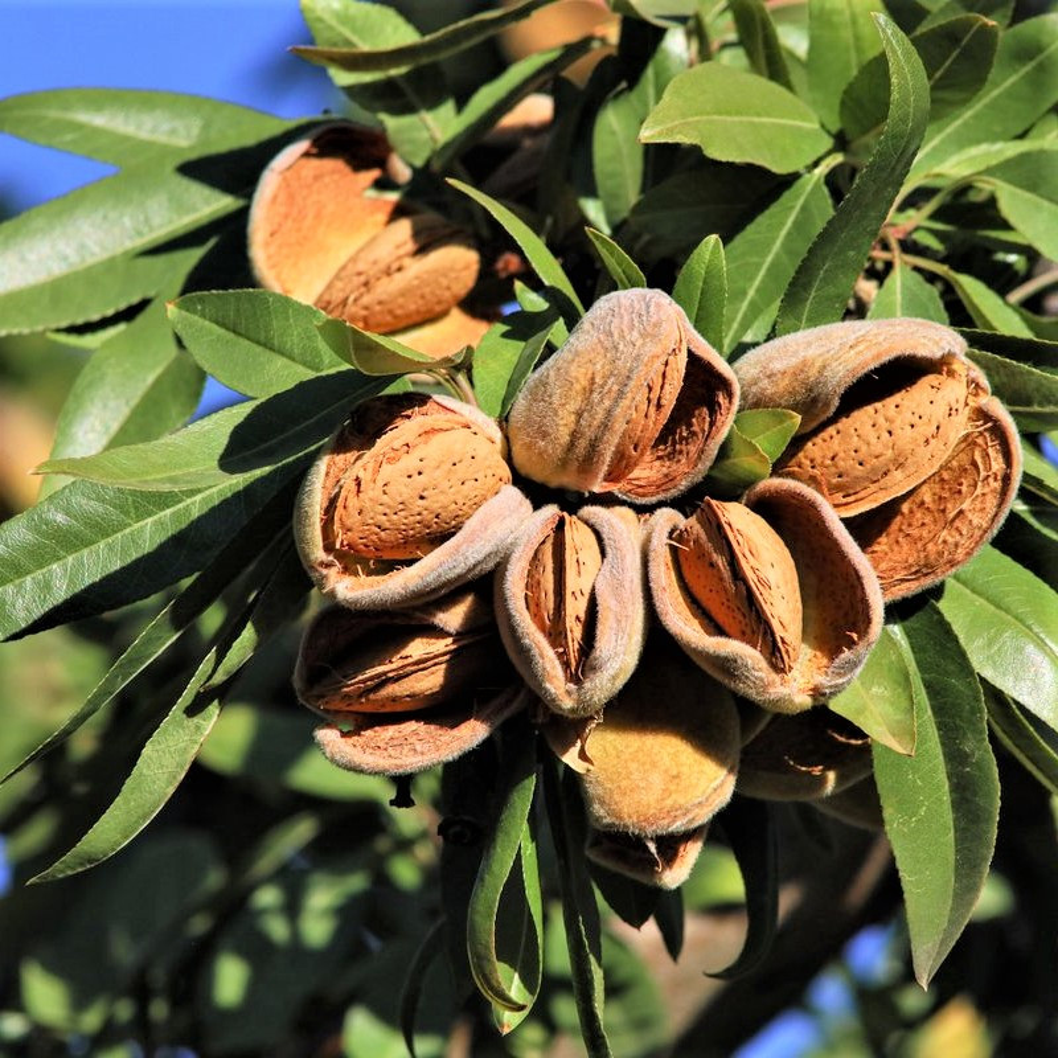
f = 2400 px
How distant is the almond cluster seen at (631,548) from the green leaf seen at (939,794)?
Answer:
Straight line: 7.3 centimeters.
Tell me the distance between the camera and the almond cluster.
Answer:
38.2 centimeters.
Calculate the distance from the split almond husk seen at (894,441) to the spot at pixel (791,746).
Answer:
About 6.0 centimeters apart.
camera to the split almond husk seen at (894,441) longer than camera to the spot at pixel (642,218)? Yes or no?
Answer:
No
